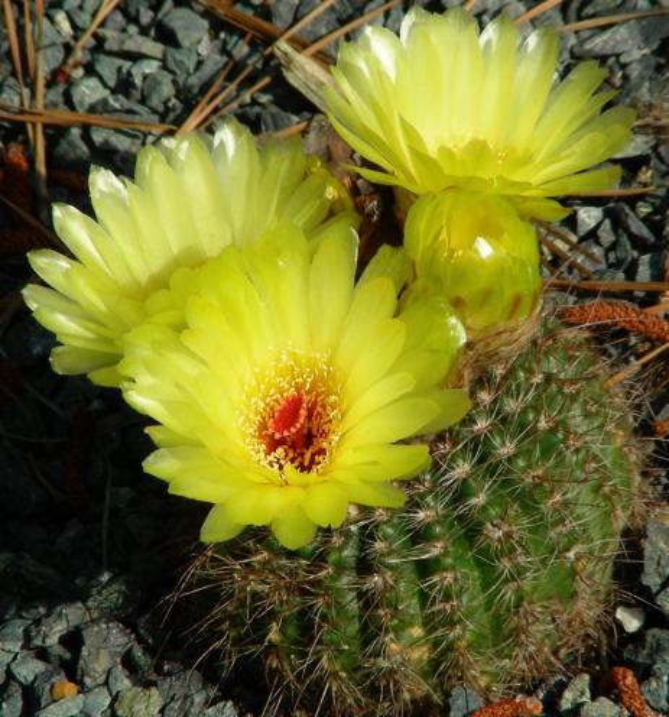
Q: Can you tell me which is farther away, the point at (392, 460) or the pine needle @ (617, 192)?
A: The pine needle @ (617, 192).
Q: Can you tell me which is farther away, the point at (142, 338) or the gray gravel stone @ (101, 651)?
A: The gray gravel stone @ (101, 651).
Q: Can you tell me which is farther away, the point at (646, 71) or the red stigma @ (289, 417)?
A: The point at (646, 71).
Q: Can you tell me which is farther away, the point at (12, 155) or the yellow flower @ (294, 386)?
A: The point at (12, 155).
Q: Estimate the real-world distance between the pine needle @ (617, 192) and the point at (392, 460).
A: About 6.0 in.
